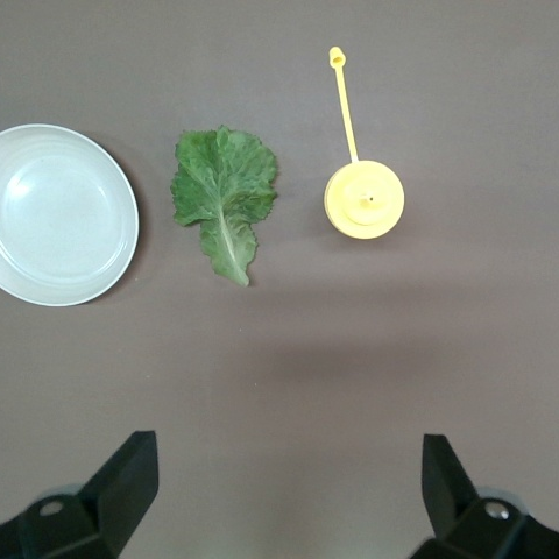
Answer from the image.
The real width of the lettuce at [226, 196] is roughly 113 mm.
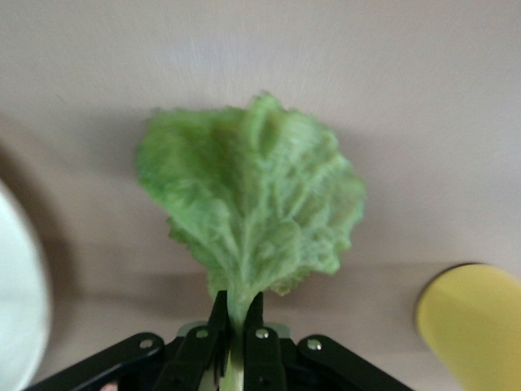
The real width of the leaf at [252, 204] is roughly 97 mm.
